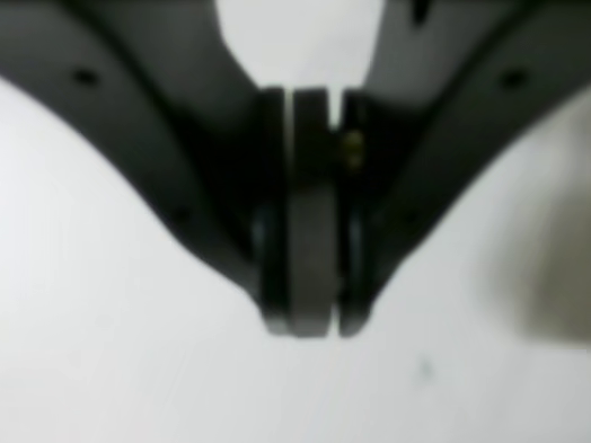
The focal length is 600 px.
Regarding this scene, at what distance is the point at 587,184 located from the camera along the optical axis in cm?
18.1

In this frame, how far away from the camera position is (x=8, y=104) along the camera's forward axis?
19.7cm

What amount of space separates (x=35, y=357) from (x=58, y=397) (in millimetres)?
14

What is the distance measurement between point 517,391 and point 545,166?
0.068 metres

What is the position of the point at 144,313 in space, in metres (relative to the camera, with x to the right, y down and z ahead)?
(-0.047, 0.029, 0.186)

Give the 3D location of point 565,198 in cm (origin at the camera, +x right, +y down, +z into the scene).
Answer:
(8.1, -0.7, 18.2)

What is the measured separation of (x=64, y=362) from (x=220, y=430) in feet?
0.174

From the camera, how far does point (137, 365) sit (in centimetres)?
18.5

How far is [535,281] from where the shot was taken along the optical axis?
18.0 cm

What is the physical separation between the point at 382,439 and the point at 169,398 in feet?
0.217

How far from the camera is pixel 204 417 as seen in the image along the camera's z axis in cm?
18.2

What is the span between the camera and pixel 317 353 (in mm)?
182

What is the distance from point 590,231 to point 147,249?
0.442 feet

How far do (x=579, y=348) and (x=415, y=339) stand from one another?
4.7 cm

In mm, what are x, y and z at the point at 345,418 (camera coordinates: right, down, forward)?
(15, 60, 179)

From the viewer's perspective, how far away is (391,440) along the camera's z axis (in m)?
0.178

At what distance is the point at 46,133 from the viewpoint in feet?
0.636

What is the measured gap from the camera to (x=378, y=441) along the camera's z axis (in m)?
0.178
